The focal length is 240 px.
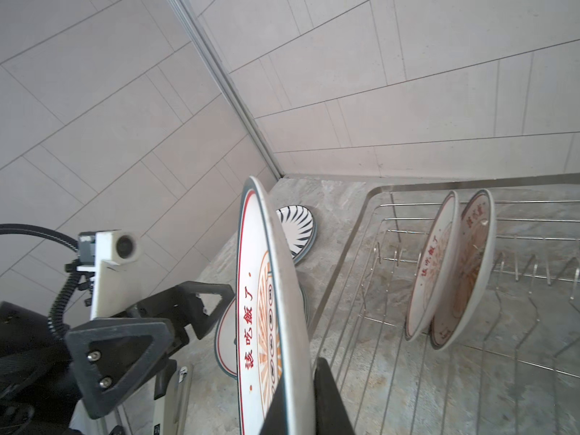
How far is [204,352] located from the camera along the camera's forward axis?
1.678ft

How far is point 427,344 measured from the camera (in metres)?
0.324

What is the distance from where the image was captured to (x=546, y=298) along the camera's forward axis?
0.295m

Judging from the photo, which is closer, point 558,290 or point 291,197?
point 558,290

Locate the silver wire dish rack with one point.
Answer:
(529, 177)

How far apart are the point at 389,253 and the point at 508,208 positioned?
20.6 cm

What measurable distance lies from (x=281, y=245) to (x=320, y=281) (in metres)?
0.426

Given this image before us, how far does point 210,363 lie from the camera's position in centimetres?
48.5

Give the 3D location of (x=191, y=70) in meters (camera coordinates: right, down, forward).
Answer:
(-0.269, -0.374, 0.712)

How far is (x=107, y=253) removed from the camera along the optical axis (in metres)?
0.232

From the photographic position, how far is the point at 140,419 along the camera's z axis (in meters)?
0.475

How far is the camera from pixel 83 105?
57.8cm

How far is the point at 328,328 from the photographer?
0.404 m

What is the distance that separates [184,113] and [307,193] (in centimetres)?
40.3

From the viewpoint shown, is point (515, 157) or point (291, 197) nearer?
point (515, 157)

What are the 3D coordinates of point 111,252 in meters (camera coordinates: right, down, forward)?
(-0.166, 0.031, 0.234)

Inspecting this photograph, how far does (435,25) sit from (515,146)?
0.771 feet

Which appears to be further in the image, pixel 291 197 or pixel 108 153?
pixel 291 197
